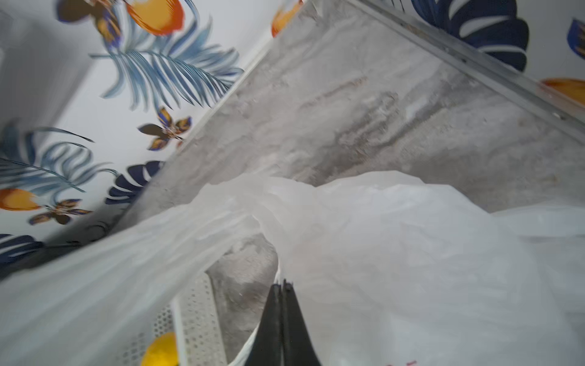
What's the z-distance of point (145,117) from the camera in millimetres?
482
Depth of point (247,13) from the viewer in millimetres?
433
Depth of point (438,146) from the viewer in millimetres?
266
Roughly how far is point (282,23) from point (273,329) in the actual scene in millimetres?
556
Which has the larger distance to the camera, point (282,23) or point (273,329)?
point (282,23)
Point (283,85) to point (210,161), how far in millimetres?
226
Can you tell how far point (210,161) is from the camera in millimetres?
475
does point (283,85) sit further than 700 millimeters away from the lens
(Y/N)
N
